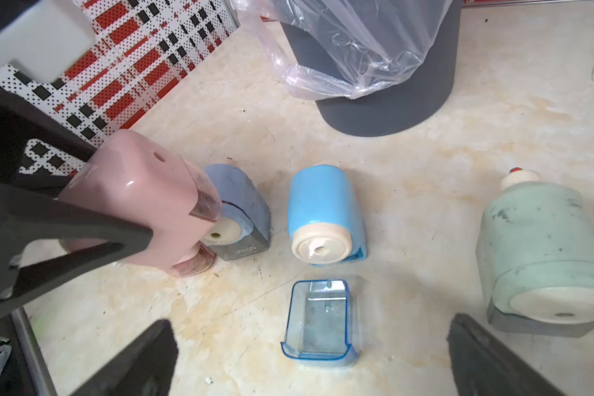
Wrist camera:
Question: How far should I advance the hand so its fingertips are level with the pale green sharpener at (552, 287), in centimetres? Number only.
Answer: 4.5

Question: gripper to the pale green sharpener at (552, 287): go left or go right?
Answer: right

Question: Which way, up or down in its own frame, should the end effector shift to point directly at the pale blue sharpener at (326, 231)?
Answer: down

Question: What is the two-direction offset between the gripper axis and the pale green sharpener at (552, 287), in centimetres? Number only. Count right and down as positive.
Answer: (12.4, 2.4)

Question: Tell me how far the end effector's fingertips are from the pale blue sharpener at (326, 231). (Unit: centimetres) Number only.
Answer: 12.6

